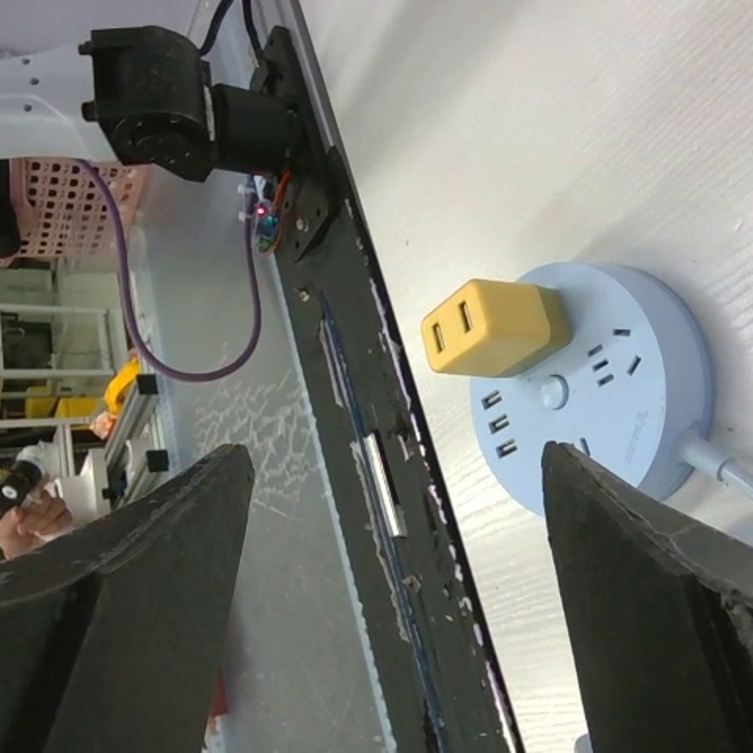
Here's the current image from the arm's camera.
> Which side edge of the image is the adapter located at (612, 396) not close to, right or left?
Left.
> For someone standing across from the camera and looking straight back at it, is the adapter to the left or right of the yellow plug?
Left.
